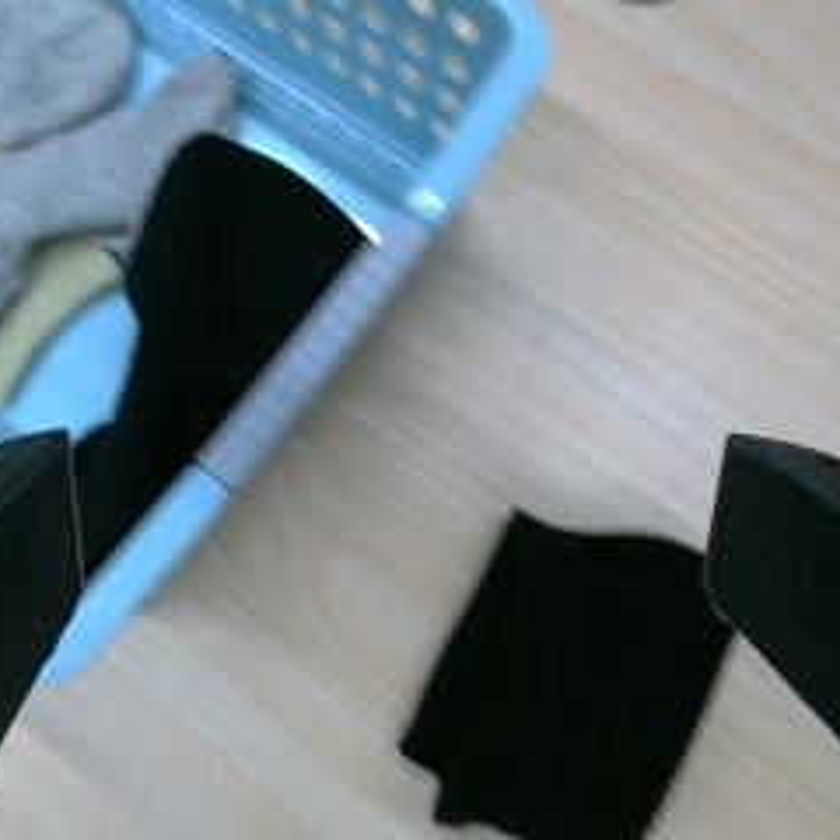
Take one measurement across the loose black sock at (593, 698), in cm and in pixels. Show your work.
Actual size ≈ 7.9 cm
Endpoints: (451, 632), (686, 741)
Apparent size = √((686 − 451)² + (741 − 632)²) = 259 px
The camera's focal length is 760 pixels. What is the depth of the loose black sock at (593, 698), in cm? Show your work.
Distance from the camera = focal length × actual size ÷ apparent size = 760 × 7.9 ÷ 259 = 23.2 cm
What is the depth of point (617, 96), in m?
0.278
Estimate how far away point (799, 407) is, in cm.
25.3
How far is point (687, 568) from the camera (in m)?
0.243
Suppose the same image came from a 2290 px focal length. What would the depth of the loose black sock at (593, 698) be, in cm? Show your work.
Distance from the camera = focal length × actual size ÷ apparent size = 2290 × 7.9 ÷ 259 = 69.8 cm
